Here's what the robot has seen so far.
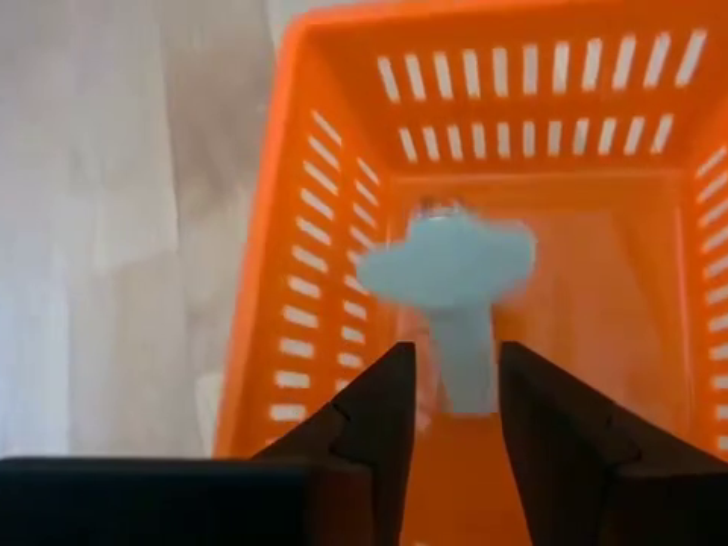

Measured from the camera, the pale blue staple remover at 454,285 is 10 cm away.
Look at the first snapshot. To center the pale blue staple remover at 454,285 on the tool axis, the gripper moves 0 cm to the left and 2 cm up.
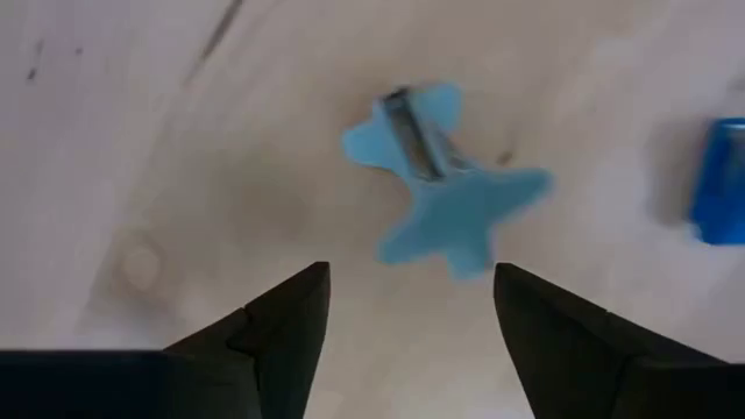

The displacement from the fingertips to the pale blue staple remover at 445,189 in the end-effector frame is 0 cm to the right, 3 cm up and 2 cm back.
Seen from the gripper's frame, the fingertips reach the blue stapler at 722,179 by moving 11 cm to the right, 2 cm up and 3 cm forward.
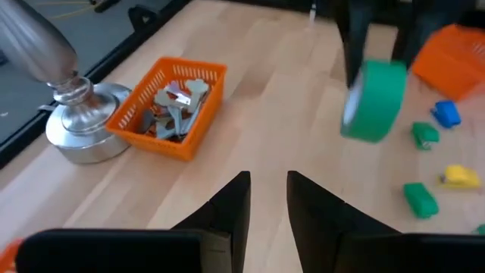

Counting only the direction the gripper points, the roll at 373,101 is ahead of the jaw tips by 7 cm.
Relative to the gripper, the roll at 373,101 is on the right.
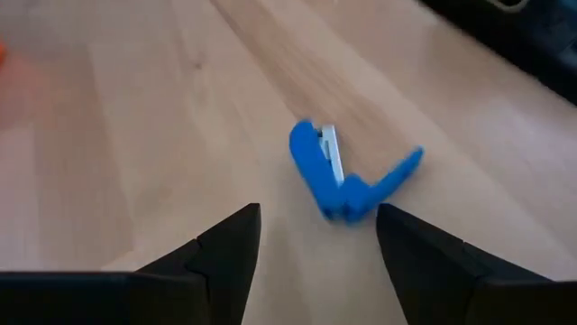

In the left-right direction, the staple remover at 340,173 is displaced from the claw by 1 cm to the right.
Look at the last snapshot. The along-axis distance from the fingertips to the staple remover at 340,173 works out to 2 cm.
